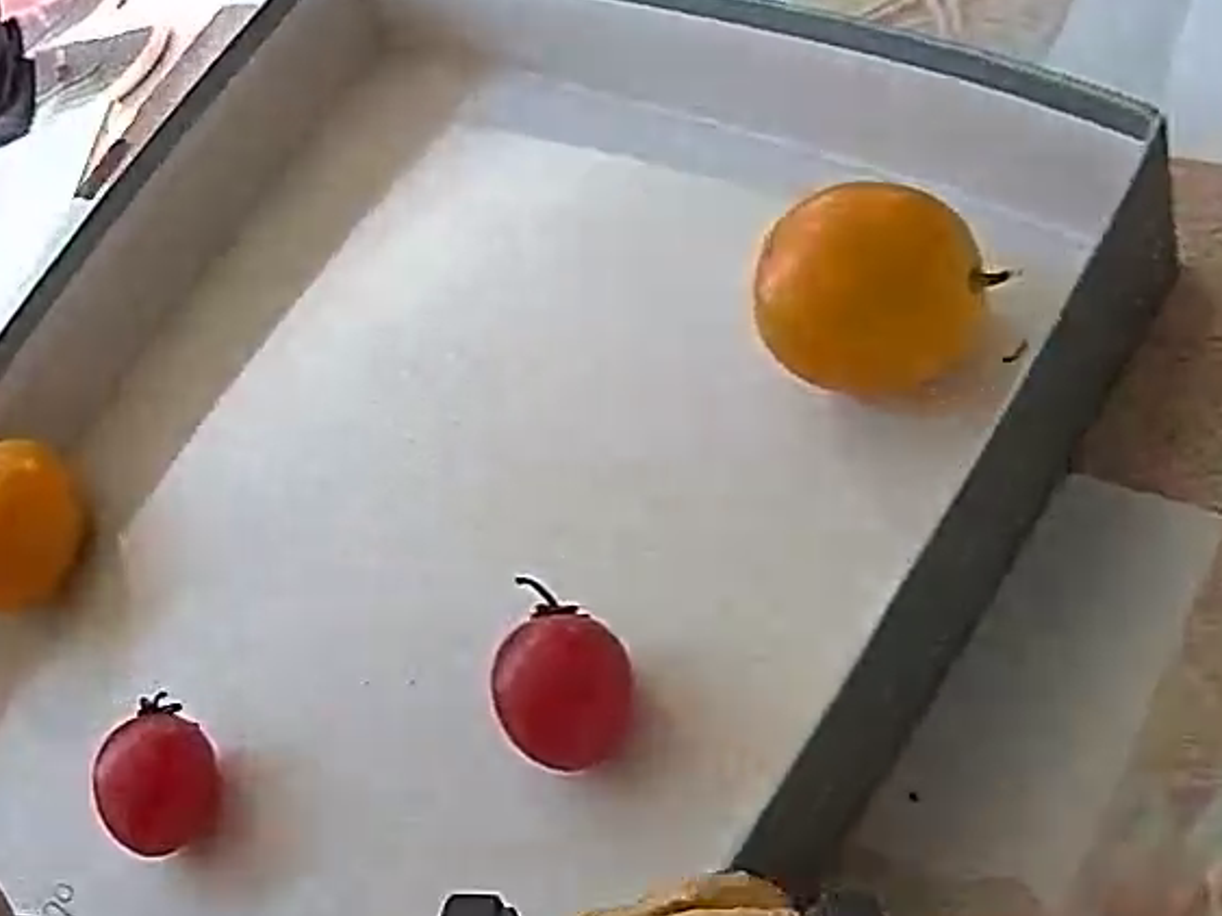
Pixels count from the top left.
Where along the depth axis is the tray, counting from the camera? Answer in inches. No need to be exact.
The tray appears at a camera distance of 10 inches.
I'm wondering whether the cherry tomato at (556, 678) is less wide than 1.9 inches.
yes
